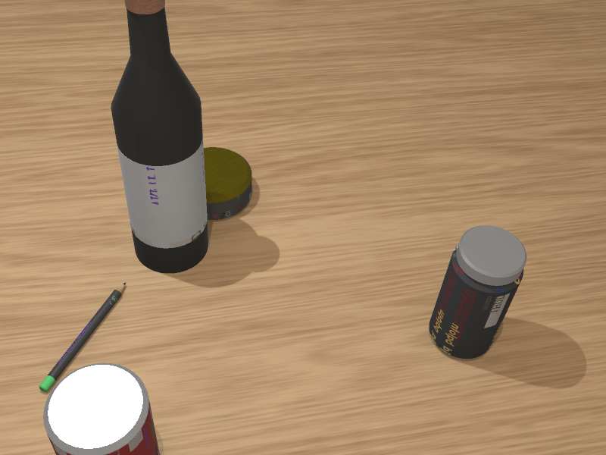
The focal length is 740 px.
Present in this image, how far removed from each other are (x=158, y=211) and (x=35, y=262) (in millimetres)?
161

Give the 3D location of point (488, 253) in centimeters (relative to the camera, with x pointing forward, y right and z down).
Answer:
(62.3, 15.5, 2.2)

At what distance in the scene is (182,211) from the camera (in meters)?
0.689

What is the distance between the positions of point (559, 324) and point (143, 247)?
0.419 metres

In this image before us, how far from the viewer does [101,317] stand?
27.66 inches

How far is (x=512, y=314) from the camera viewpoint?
74.3cm

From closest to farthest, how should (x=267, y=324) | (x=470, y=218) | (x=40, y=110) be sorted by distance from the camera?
(x=267, y=324) < (x=470, y=218) < (x=40, y=110)

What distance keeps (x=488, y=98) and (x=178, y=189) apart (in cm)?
48.5

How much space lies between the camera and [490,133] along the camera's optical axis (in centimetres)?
92.4

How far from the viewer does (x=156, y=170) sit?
0.642 meters

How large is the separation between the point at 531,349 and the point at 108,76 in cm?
61.0

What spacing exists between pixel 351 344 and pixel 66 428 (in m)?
0.285

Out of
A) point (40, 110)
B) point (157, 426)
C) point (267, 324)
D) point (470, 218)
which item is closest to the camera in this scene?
point (157, 426)

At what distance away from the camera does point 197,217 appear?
28.03 inches

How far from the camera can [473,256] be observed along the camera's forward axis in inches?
24.39

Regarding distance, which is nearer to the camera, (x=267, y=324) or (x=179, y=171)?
(x=179, y=171)

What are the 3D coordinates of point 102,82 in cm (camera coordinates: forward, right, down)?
(94.4, -25.5, -18.4)

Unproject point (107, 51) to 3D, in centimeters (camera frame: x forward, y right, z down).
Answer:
(98.7, -26.0, -23.3)

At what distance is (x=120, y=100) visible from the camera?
0.611 meters

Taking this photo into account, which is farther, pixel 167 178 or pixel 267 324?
pixel 267 324

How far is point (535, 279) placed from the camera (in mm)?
775

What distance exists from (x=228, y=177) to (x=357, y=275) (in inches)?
6.81
